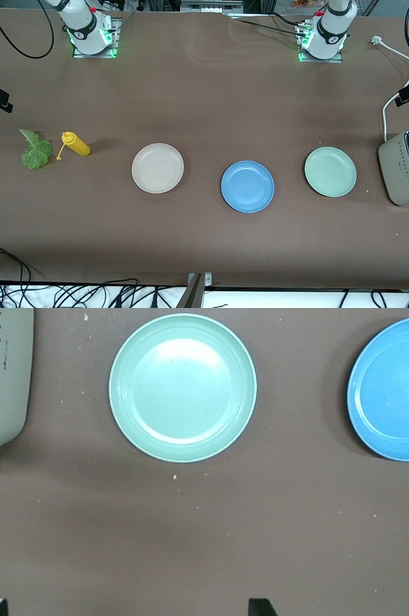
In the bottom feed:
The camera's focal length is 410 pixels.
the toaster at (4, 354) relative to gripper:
left by 15.2 cm, up by 14.3 cm, forward by 28.2 cm
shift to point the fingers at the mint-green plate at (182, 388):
right by 4.7 cm, up by 11.6 cm
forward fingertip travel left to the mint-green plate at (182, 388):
41.0 cm
